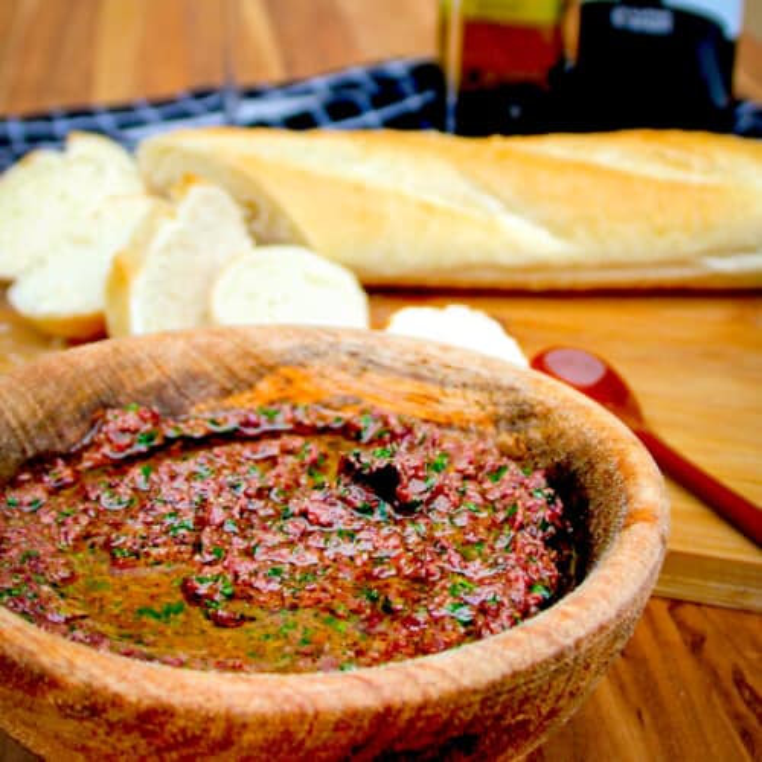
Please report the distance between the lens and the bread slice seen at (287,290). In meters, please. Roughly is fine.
About 0.68 m.
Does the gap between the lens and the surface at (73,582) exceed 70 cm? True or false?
False.
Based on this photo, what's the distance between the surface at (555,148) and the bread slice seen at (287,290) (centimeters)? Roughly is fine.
Around 14 cm, point to point.
